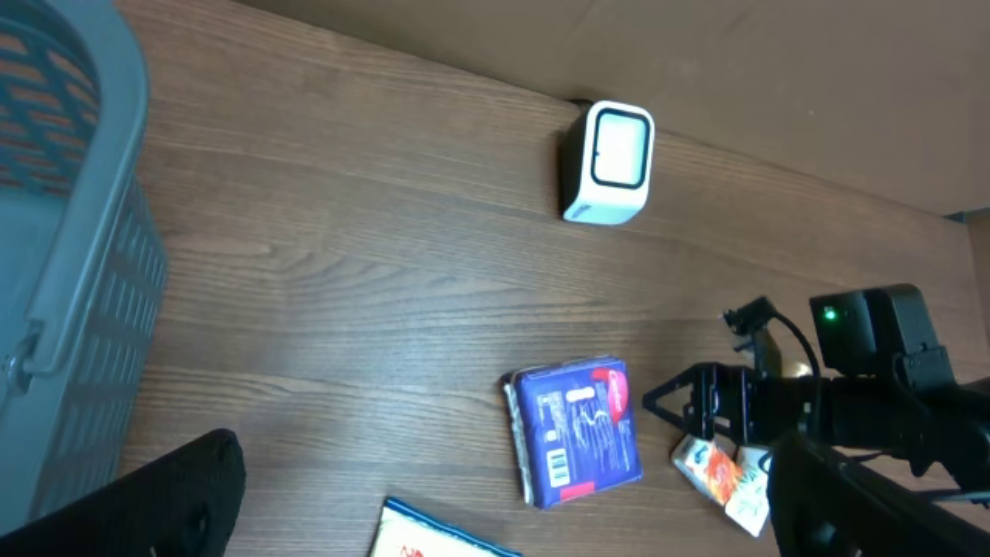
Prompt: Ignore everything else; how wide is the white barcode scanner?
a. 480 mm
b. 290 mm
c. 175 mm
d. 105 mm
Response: d

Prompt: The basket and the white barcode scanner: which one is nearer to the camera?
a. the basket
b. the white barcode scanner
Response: a

